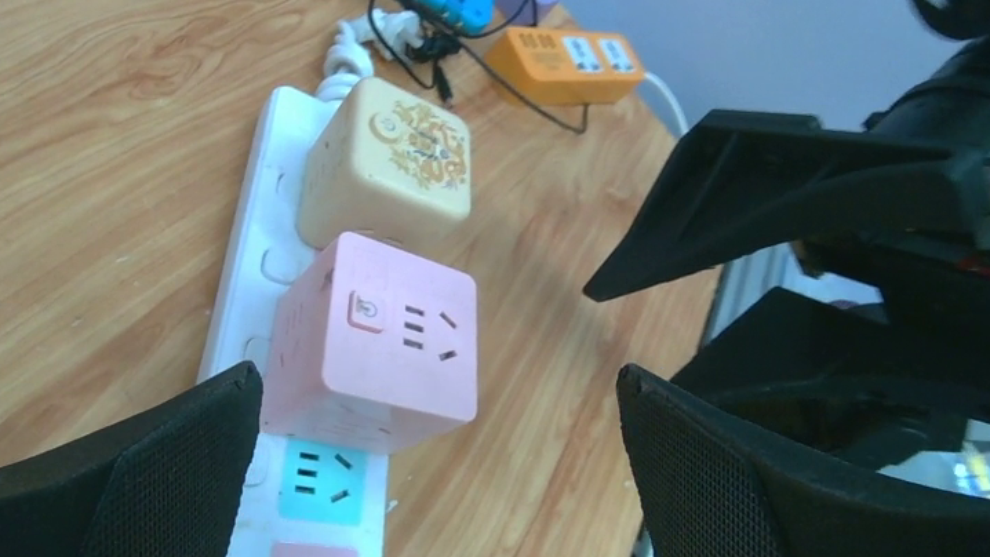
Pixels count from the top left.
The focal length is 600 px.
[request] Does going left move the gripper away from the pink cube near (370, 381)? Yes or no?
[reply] no
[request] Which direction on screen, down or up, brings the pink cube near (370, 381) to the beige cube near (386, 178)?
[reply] up
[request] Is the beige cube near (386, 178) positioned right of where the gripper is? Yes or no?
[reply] no
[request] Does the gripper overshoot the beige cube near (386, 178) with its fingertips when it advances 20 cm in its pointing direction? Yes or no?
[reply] yes
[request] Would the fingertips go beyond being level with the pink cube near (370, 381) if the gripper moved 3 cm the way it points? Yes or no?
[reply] yes
